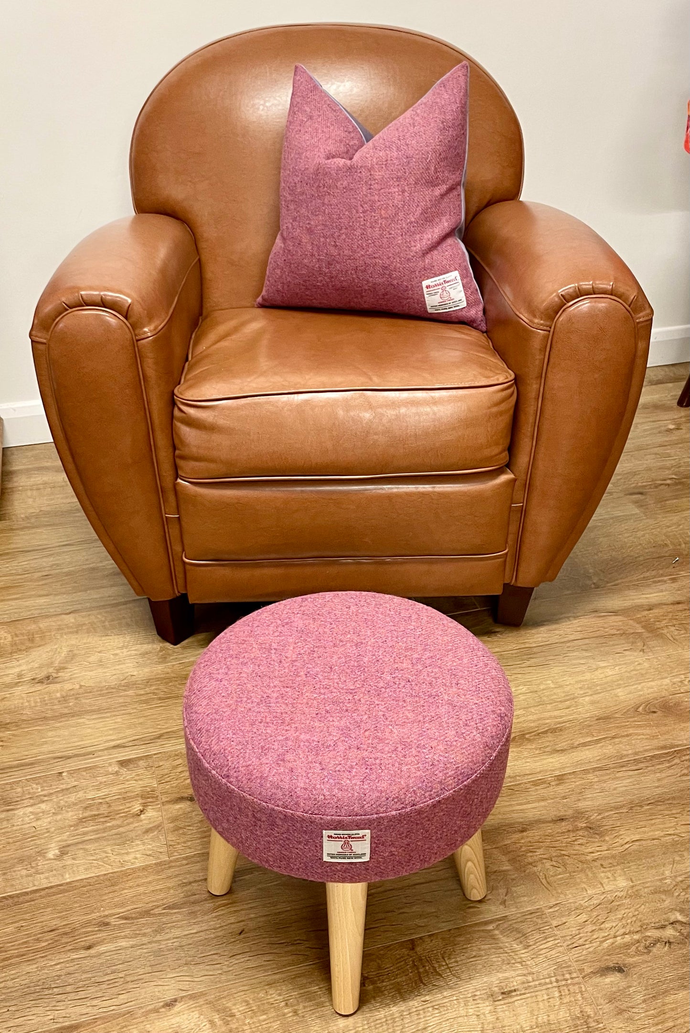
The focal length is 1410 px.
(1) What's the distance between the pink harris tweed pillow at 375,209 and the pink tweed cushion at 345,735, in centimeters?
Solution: Around 90 cm, point to point.
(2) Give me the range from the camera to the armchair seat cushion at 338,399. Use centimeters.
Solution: Roughly 201 cm.
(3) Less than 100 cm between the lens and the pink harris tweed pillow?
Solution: no
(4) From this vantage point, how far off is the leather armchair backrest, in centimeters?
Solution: Somewhere near 235 cm.
